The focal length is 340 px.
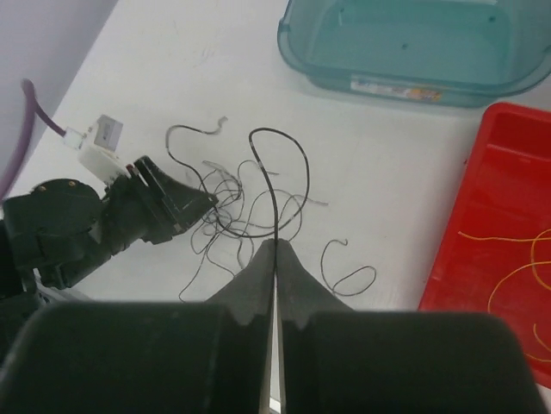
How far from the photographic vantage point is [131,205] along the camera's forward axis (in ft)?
1.200

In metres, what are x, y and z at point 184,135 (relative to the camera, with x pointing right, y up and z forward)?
(-0.167, 0.122, 0.591)

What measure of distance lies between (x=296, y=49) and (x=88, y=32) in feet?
1.774

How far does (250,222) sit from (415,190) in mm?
250

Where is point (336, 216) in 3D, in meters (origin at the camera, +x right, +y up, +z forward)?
(0.084, -0.017, 0.499)

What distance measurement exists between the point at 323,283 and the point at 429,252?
152 mm

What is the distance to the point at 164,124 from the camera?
60.6 centimetres

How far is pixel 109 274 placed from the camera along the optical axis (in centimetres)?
54.5

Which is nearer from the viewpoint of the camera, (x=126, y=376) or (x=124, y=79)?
(x=126, y=376)

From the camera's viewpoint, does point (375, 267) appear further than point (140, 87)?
No

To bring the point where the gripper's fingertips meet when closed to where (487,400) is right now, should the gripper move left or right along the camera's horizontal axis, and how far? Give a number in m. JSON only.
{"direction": "right", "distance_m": 0.019}

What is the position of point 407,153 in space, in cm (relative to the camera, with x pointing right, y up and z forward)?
(19.3, 7.8, 50.6)

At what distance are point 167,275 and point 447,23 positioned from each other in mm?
607

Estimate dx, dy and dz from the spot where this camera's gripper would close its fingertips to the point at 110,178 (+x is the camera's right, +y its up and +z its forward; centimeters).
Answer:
(-18.4, 4.7, 21.7)

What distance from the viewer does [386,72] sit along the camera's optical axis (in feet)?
1.796

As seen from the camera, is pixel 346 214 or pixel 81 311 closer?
pixel 81 311

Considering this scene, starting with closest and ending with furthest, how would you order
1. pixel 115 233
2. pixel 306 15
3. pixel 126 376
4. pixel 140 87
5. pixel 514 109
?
pixel 126 376 < pixel 115 233 < pixel 514 109 < pixel 306 15 < pixel 140 87

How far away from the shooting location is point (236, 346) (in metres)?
0.044

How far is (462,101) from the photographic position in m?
0.476

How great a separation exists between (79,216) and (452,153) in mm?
482

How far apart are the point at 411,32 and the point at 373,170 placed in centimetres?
25.2

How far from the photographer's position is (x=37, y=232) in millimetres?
264

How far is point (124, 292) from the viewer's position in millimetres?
530

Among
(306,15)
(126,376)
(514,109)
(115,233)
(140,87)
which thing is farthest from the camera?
(140,87)

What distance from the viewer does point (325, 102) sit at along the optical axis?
0.556 meters

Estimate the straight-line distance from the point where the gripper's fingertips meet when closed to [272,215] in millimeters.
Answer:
370

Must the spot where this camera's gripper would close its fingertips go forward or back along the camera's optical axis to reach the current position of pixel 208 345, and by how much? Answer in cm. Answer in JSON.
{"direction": "back", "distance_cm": 11.8}
